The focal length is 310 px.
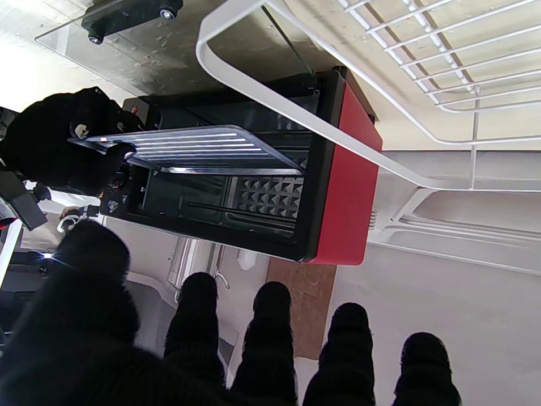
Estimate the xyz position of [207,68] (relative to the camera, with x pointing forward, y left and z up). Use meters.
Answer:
(0.139, 0.028, 0.059)

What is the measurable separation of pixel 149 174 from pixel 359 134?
27.4 centimetres

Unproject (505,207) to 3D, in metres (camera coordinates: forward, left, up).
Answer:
(0.441, -0.342, -0.006)

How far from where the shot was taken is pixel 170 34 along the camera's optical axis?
0.31 metres

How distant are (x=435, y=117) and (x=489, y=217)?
0.684 feet

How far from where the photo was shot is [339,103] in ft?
0.91

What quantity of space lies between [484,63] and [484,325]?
365 mm

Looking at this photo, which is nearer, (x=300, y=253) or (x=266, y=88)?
(x=266, y=88)

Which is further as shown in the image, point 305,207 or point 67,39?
point 67,39

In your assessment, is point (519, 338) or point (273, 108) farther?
point (519, 338)

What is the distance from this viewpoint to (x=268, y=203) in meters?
0.30

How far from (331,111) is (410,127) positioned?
17.9cm

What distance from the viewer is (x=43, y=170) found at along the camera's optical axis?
0.31 m

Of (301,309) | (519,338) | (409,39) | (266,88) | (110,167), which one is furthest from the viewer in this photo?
(301,309)

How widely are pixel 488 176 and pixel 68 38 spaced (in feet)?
1.92

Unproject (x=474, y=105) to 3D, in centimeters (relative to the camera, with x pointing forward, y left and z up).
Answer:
(30.7, -20.5, 9.7)

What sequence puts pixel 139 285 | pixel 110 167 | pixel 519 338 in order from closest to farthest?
1. pixel 110 167
2. pixel 519 338
3. pixel 139 285

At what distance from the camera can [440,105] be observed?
0.32m

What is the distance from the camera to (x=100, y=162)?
32.6 centimetres

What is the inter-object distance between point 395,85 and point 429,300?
340 millimetres

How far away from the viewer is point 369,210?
1.232ft

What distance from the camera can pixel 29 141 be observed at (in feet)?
1.02

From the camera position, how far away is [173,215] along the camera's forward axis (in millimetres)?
377
